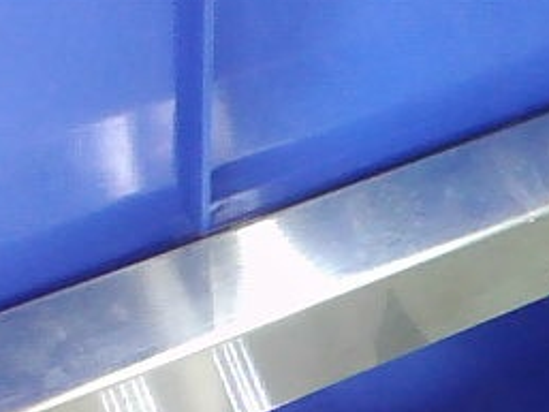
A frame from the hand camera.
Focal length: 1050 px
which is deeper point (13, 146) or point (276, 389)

Point (276, 389)

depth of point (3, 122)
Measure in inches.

10.6 in

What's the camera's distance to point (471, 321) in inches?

14.7 in

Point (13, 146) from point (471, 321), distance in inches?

6.9 in

